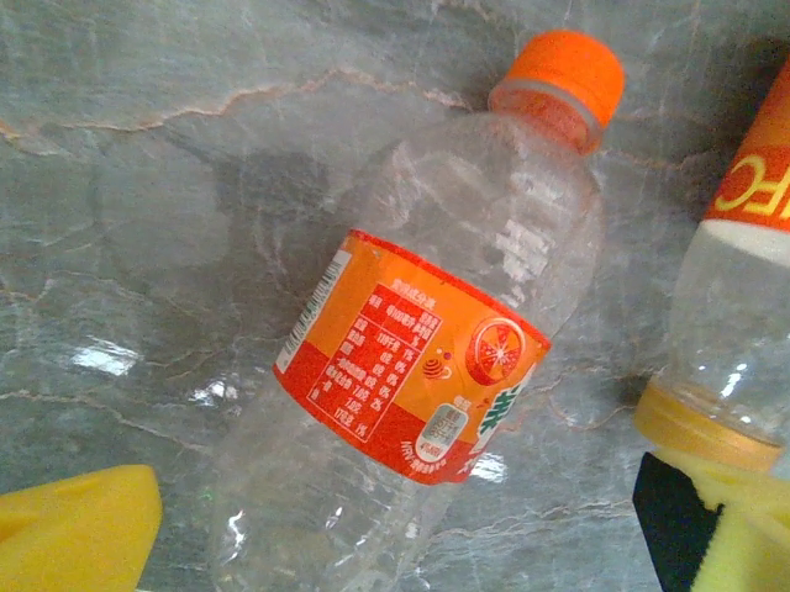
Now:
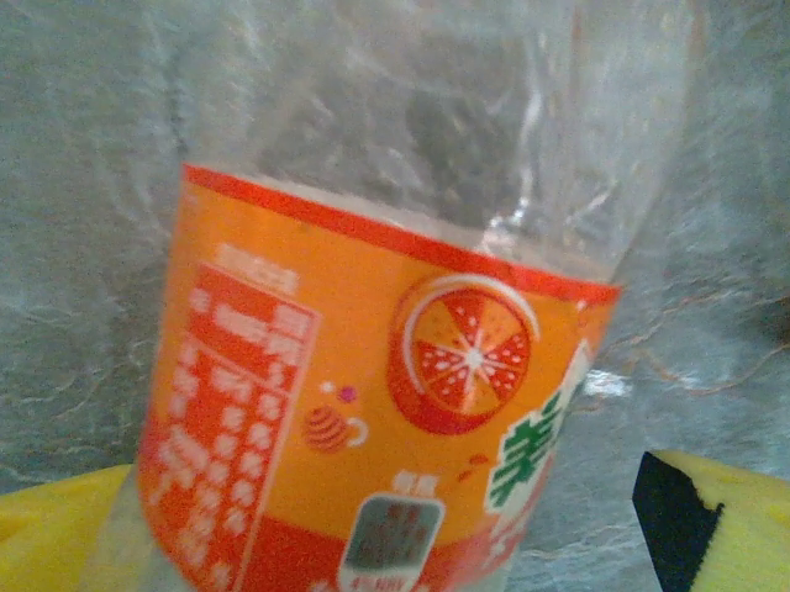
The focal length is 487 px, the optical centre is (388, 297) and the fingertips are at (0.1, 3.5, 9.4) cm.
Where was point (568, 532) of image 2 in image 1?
[485, 517]
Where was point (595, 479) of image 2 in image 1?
[508, 479]
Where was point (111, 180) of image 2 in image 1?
[260, 230]
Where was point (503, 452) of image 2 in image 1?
[494, 402]
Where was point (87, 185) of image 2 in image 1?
[244, 230]
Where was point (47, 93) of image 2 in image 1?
[240, 173]
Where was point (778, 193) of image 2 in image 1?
[629, 314]
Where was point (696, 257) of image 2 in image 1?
[583, 343]
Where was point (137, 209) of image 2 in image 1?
[270, 251]
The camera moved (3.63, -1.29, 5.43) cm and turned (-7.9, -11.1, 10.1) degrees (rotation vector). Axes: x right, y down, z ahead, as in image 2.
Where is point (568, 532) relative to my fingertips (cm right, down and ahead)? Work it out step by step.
In image 1: (485, 517)
Lens distortion: small
With the camera's turn undone = (485, 517) rotated by (7.9, 11.1, -10.1) degrees = (613, 423)
Parallax in y = 423 - 532 = -109 px
Pixels from centre = 423 - 297 = 126 px
Depth = (focal length * move down - pixels from centre * move ahead) / parallax = (487 * (-1.29) - 126 * 5.43) / (-109) = (-628.23 - 684.18) / (-109) = -1312.41 / (-109) = 12.0 cm
Right of the camera = (x - centre x) * depth / focal length = (568 - 388) * 12.0 / 487 = 4.4 cm
Down from the camera = (y - centre y) * depth / focal length = (532 - 297) * 12.0 / 487 = 5.8 cm
Offset = (right, down, depth) - fingertips = (4.4, 5.8, 12.0) - (0.1, 3.5, 9.4) = (4.3, 2.3, 2.6) cm
Would closing now pinch that exact spot? no
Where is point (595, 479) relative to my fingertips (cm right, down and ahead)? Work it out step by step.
In image 1: (508, 479)
Lens distortion: small
With the camera's turn undone = (508, 479) rotated by (7.9, 11.1, -10.1) degrees = (633, 384)
Parallax in y = 384 - 479 = -95 px
Pixels from centre = 384 - 297 = 87 px
Depth = (focal length * move down - pixels from centre * move ahead) / parallax = (487 * (-1.29) - 87 * 5.43) / (-95) = (-628.23 - 472.41) / (-95) = -1100.64 / (-95) = 11.6 cm
Right of the camera = (x - centre x) * depth / focal length = (595 - 388) * 11.6 / 487 = 4.9 cm
Down from the camera = (y - centre y) * depth / focal length = (479 - 297) * 11.6 / 487 = 4.3 cm
Offset = (right, down, depth) - fingertips = (4.9, 4.3, 11.6) - (0.1, 3.5, 9.4) = (4.8, 0.8, 2.2) cm
Would closing now pinch that exact spot? no
